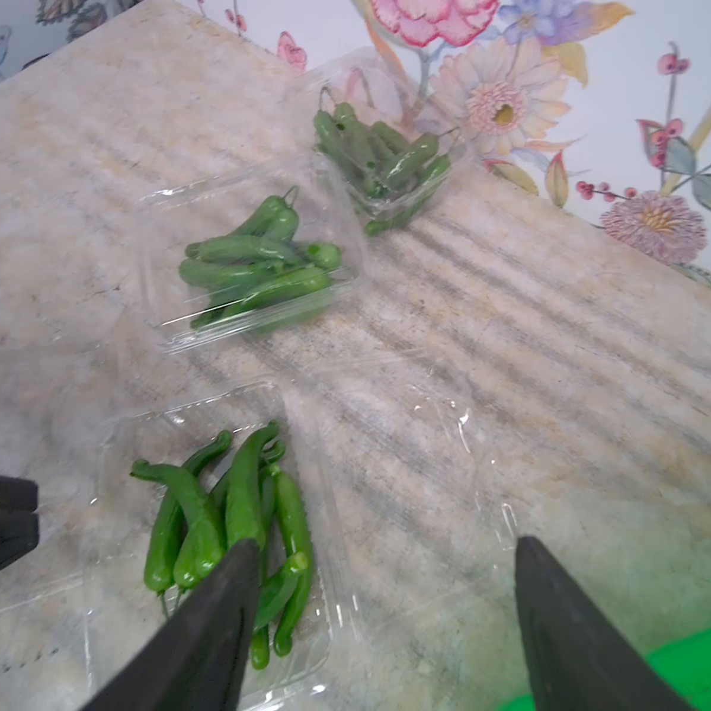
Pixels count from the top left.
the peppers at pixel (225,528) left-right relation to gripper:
left
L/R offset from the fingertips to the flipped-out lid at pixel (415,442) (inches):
right: 0.9
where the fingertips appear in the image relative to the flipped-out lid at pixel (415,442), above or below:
below
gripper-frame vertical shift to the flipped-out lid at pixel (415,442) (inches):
down: 4.9
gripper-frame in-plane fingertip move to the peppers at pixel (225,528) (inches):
left: 3.9, down: 4.5
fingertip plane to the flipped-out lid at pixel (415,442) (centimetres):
19.0
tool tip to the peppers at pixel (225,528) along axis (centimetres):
10.5
